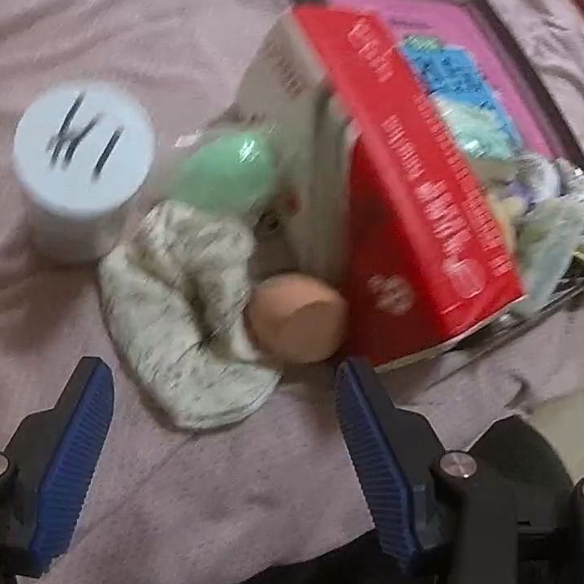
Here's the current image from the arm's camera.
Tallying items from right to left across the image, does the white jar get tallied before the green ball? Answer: no
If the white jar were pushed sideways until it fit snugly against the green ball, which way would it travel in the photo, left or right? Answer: right
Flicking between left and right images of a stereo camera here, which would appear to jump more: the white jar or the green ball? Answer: the white jar
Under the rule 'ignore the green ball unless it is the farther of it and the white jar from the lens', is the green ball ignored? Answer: no
